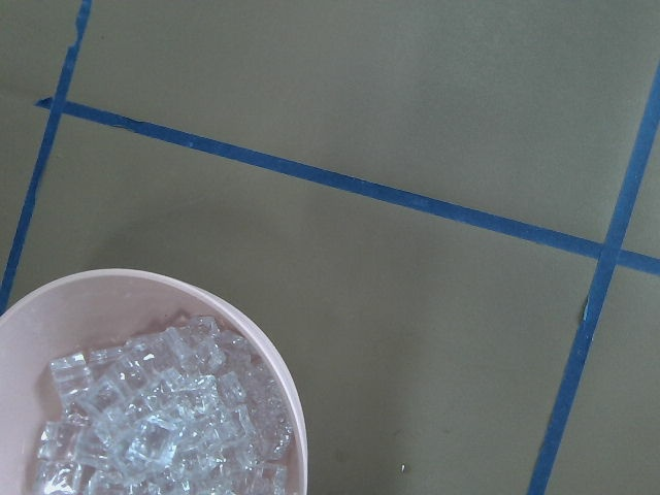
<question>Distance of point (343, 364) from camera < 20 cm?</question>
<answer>no</answer>
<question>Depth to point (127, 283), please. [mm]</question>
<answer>260 mm</answer>
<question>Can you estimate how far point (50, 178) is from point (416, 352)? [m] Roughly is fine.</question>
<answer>0.30 m</answer>
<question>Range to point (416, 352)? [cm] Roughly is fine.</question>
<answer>32 cm</answer>
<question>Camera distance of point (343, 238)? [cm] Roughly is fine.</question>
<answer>32 cm</answer>
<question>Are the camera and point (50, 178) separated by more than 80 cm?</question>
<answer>no</answer>
